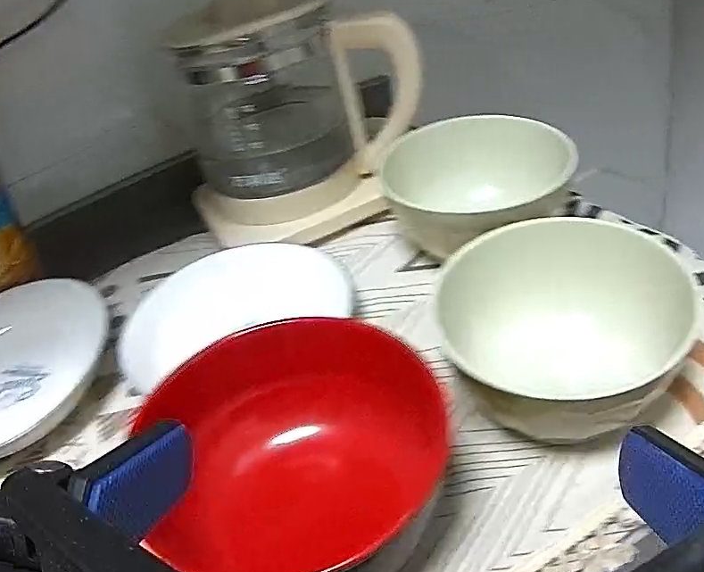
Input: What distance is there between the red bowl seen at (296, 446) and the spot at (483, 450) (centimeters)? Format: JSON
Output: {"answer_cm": 10.7}
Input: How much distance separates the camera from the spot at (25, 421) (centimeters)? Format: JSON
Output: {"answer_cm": 46.2}
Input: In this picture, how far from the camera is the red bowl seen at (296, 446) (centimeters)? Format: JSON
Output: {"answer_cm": 37.2}
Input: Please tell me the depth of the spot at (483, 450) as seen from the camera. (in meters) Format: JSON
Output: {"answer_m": 0.371}
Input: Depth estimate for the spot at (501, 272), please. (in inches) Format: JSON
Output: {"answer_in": 16.2}
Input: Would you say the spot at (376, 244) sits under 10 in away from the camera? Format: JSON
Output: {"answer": false}
